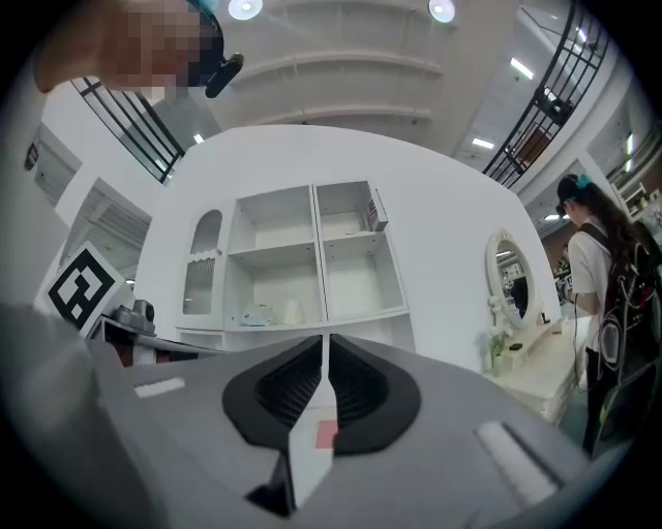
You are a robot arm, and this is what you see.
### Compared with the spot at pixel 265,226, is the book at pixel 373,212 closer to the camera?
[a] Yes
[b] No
a

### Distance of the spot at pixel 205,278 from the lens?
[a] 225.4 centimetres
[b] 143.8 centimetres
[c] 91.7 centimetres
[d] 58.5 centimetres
d

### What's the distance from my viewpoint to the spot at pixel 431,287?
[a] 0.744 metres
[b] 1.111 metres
a

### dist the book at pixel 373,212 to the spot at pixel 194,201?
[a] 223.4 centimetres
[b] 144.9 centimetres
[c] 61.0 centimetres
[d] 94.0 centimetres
b

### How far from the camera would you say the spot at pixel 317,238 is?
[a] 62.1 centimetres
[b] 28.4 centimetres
a

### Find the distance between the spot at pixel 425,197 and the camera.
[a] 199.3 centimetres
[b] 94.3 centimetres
b

